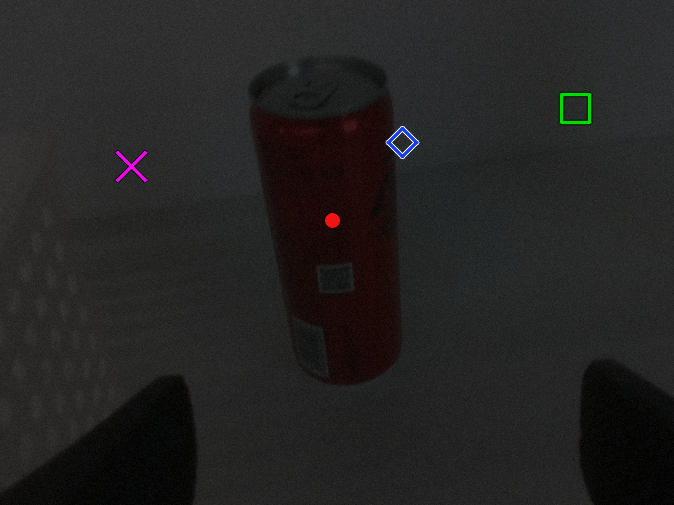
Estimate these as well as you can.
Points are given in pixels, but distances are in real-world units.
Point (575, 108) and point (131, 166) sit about thirty-two centimetres from each other.
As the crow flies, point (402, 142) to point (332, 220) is twenty-four centimetres.
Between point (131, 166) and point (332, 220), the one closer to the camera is point (332, 220).
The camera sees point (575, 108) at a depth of forty-six centimetres.
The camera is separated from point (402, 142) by forty-seven centimetres.
